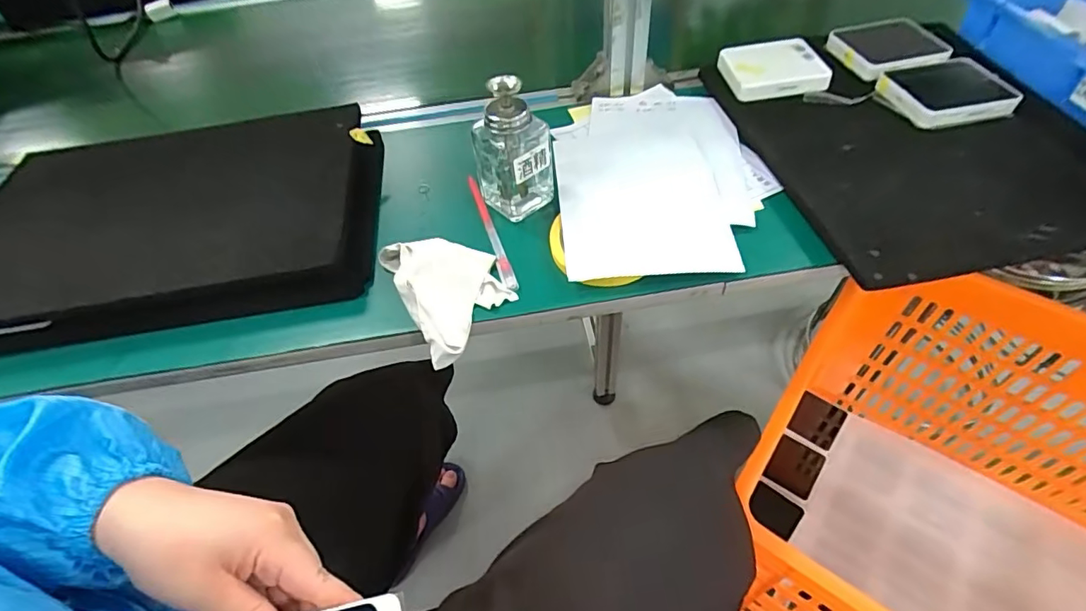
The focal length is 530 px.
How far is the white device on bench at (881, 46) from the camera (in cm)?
57.1
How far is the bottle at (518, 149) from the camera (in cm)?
45.8
